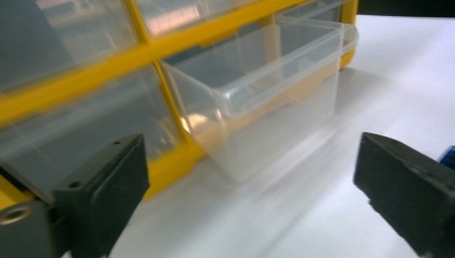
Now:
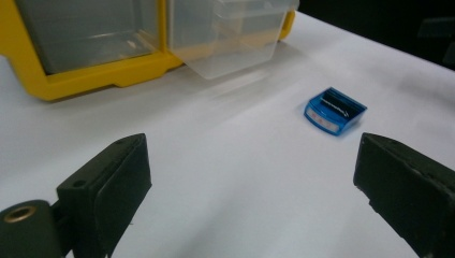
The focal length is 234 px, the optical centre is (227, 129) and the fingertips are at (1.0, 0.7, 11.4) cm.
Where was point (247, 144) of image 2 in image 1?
out of view
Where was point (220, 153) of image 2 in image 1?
out of view
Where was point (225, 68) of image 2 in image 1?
[264, 158]
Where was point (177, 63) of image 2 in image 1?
[203, 153]
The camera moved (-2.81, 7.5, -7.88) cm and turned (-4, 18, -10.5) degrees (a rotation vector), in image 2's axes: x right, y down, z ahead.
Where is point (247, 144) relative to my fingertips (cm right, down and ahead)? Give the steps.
Same point in image 1: out of view, so can't triangulate
Depth by eye ≈ 22.3 cm
Right of the camera = (x - centre x) * depth / focal length = (247 - 227) * 22.3 / 234 = 1.9 cm
Down from the camera = (y - centre y) * depth / focal length = (144 - 129) * 22.3 / 234 = 1.4 cm
From the fingertips = (right, down, depth) - fingertips = (1.9, 1.4, 22.3) - (1.0, 0.7, 11.4) = (0.9, 0.7, 10.9) cm
Would closing now pinch that exact spot? no
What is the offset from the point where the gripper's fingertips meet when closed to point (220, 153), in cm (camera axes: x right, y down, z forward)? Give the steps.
Same point in image 1: out of view, so can't triangulate
Depth by eye ≈ 20.9 cm
Right of the camera = (x - centre x) * depth / focal length = (220 - 227) * 20.9 / 234 = -0.6 cm
Down from the camera = (y - centre y) * depth / focal length = (153 - 129) * 20.9 / 234 = 2.1 cm
From the fingertips = (right, down, depth) - fingertips = (-0.6, 2.1, 20.9) - (1.0, 0.7, 11.4) = (-1.6, 1.4, 9.5) cm
Would closing now pinch that exact spot? no
